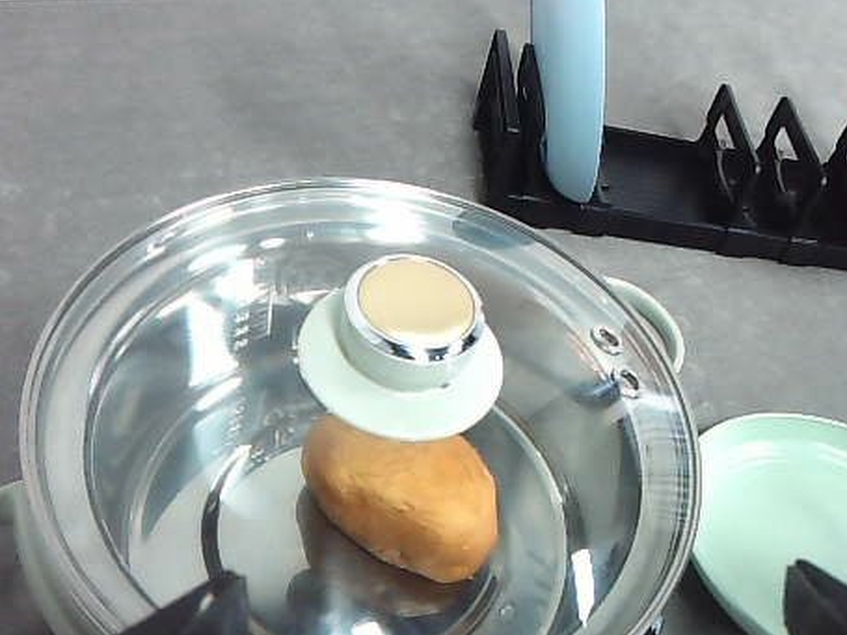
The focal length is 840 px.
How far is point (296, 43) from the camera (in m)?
0.69
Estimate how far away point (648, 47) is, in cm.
83.9
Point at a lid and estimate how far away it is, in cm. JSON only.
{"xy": [179, 390], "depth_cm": 35.6}
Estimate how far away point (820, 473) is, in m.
0.54
